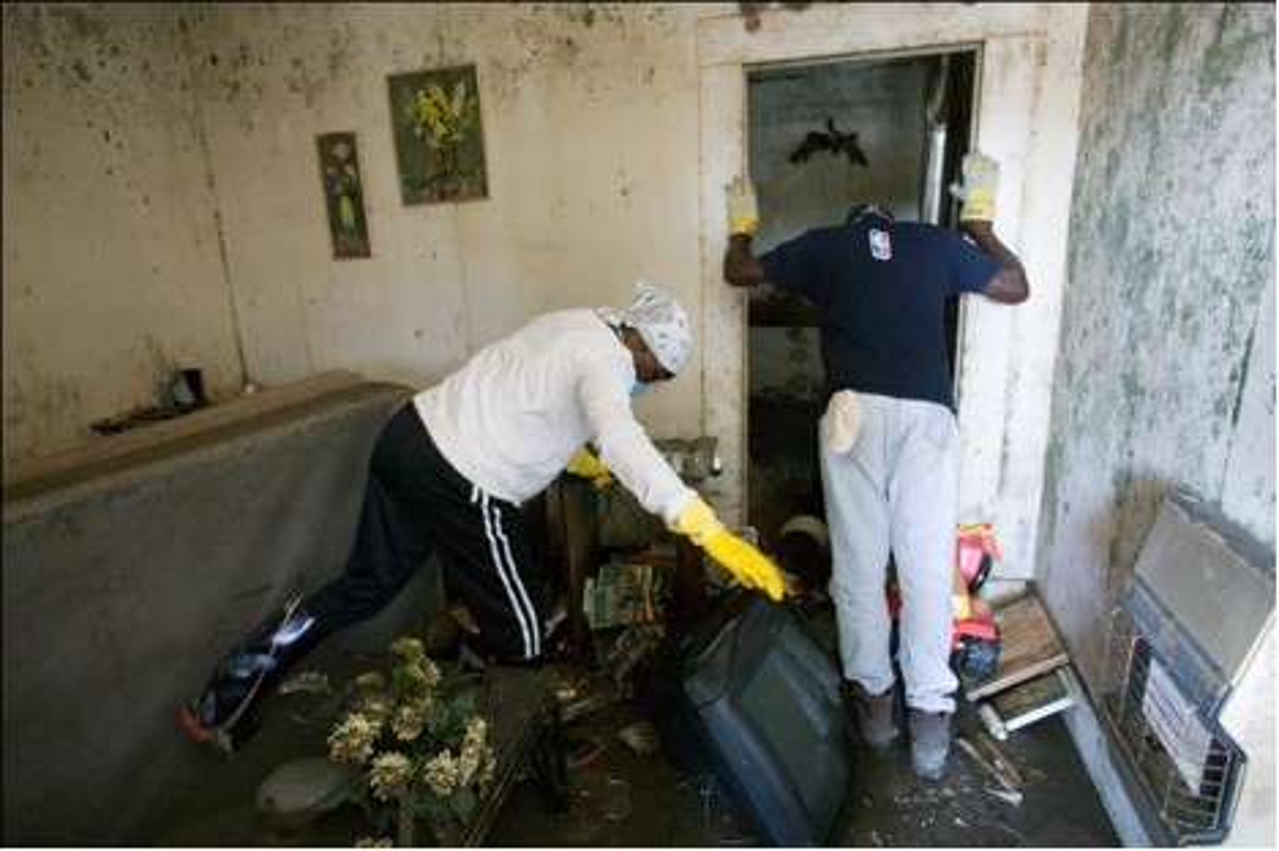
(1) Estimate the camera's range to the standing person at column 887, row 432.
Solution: 210 centimetres
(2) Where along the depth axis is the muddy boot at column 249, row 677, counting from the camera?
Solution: 187 centimetres
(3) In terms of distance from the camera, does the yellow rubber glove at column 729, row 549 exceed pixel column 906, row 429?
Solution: no
